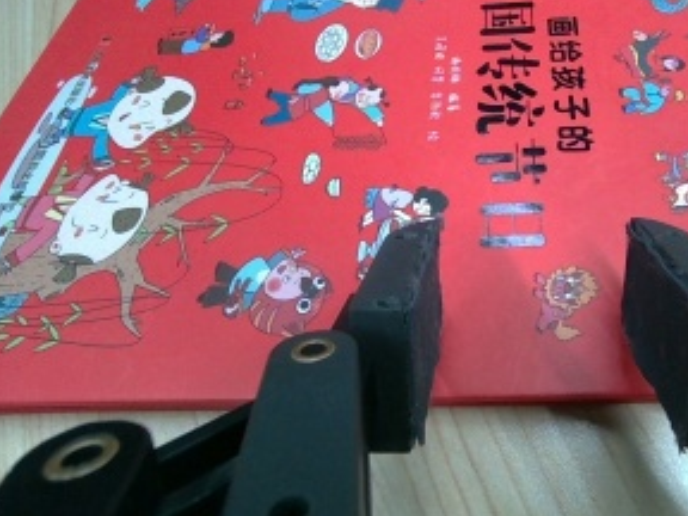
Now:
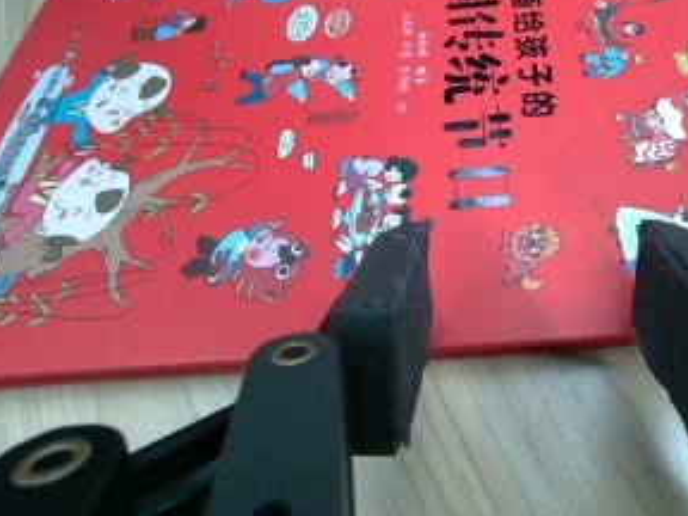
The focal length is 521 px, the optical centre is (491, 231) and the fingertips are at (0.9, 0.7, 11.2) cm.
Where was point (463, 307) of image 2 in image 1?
[492, 353]
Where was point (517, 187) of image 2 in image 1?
[551, 227]
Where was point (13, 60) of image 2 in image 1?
[36, 68]
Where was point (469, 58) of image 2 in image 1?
[503, 87]
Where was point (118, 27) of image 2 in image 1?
[144, 38]
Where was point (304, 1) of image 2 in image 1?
[334, 19]
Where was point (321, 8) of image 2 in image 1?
[351, 28]
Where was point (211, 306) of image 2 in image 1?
[227, 339]
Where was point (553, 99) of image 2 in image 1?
[590, 134]
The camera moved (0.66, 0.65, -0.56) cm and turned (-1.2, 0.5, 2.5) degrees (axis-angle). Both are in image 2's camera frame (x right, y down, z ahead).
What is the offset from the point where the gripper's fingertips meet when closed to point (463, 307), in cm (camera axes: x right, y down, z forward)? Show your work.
Same point in image 1: (492, 353)
Lens distortion: small
Corrected for the turn = (492, 353) rotated by (1.2, -0.5, -2.5) degrees = (493, 341)
Parallax in y = 341 - 307 = 34 px
Pixels from centre = 341 - 231 = 110 px
Depth = (focal length * move down - pixels from centre * move ahead) / parallax = (521 * 0.65 - 110 * (-0.56)) / 34 = (338.65 - (-61.6)) / 34 = 400.25 / 34 = 11.8 cm
Right of the camera = (x - centre x) * depth / focal length = (463 - 491) * 11.8 / 521 = -0.6 cm
Down from the camera = (y - centre y) * depth / focal length = (307 - 231) * 11.8 / 521 = 1.7 cm
Offset = (right, down, depth) - fingertips = (-0.6, 1.7, 11.8) - (0.9, 0.7, 11.2) = (-1.5, 1.0, 0.6) cm
Between the fingers? maybe
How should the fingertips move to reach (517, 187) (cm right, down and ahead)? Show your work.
Same point in image 1: (551, 227)
Lens distortion: small
Corrected for the turn = (551, 227) rotated by (1.2, -0.5, -2.5) degrees = (546, 214)
Parallax in x = 546 - 517 = 29 px
Pixels from centre = 546 - 491 = 55 px
Depth = (focal length * move right - pixels from centre * move ahead) / parallax = (521 * 0.66 - 55 * (-0.56)) / 29 = (343.86 - (-30.8)) / 29 = 374.66 / 29 = 12.9 cm
Right of the camera = (x - centre x) * depth / focal length = (517 - 491) * 12.9 / 521 = 0.6 cm
Down from the camera = (y - centre y) * depth / focal length = (187 - 231) * 12.9 / 521 = -1.1 cm
Offset = (right, down, depth) - fingertips = (0.6, -1.1, 12.9) - (0.9, 0.7, 11.2) = (-0.3, -1.8, 1.7) cm
Between the fingers? no
